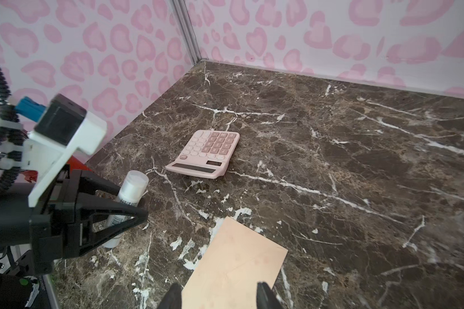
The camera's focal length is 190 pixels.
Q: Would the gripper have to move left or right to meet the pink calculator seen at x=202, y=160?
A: left
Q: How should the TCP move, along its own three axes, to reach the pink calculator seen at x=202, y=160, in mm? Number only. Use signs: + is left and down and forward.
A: (+26, +75, +302)
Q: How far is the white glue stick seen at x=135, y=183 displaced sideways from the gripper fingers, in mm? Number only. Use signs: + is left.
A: +94
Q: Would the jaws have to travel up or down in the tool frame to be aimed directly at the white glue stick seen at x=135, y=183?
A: down
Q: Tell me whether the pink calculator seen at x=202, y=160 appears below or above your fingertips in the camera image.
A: above
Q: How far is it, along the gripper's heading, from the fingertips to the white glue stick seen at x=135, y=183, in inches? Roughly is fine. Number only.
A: 5
